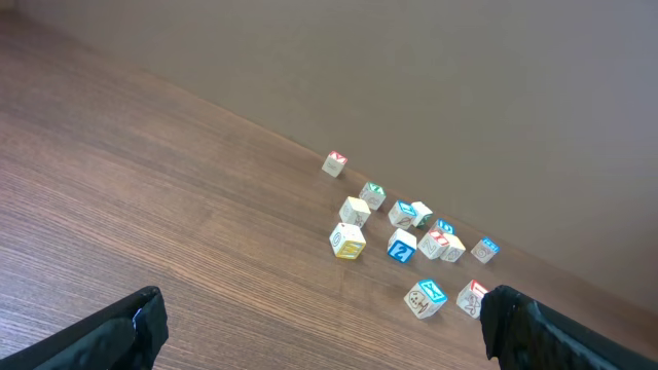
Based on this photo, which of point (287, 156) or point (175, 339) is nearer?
point (175, 339)

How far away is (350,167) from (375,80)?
6.57 inches

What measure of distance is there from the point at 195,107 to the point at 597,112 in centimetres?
67.5

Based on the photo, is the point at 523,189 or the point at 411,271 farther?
the point at 523,189

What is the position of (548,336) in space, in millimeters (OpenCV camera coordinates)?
(48, 33, 72)

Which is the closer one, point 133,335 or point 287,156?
point 133,335

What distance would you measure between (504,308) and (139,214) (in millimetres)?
323

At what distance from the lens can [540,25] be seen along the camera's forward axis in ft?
1.659

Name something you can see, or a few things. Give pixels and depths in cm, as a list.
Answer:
- blue-faced cube [425, 298]: 37.4 cm
- plain wall [463, 82]: 55.5 cm

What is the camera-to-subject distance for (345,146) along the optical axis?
627 mm

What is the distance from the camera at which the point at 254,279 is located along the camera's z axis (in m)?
0.317

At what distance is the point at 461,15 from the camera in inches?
20.05

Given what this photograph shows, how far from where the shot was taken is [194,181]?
0.396 m

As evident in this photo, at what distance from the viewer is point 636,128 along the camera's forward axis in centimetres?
56.2

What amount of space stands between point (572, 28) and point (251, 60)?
509 mm

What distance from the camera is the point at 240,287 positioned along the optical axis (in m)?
0.302

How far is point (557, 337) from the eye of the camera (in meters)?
0.069

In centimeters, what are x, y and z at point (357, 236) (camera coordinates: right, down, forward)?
(3.3, 6.2, 40.2)
